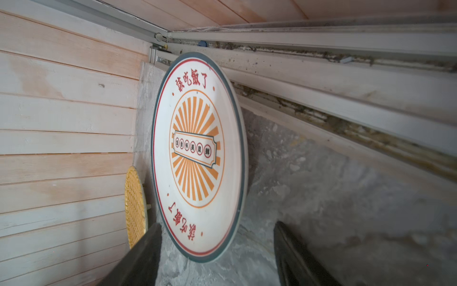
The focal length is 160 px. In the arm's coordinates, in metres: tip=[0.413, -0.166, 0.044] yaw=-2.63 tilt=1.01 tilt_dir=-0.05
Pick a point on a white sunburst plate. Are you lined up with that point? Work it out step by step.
White sunburst plate: at (199, 147)
Going straight down, the gripper lands at: (232, 224)
Error right in the image ≈ -0.061 m
Error up in the image ≈ 0.044 m
Image right, in the arm's axes = (cos(yaw), sin(yaw)) = (cos(-2.63), sin(-2.63)) = (-0.872, -0.490)
Image up, in the arm's axes = (-sin(yaw), cos(yaw)) = (0.490, -0.872)
Move = error right * image right + error up * image up = -0.061 * (-0.872, -0.490) + 0.044 * (0.490, -0.872) = (0.075, -0.008) m
Goal = tip + move = (0.413, -0.166) + (0.075, -0.008) = (0.488, -0.174) m
Distance to move = sqrt(0.075^2 + (-0.008)^2) = 0.075 m
Lined up (within 0.02 m)? 0.075 >= 0.02, so no
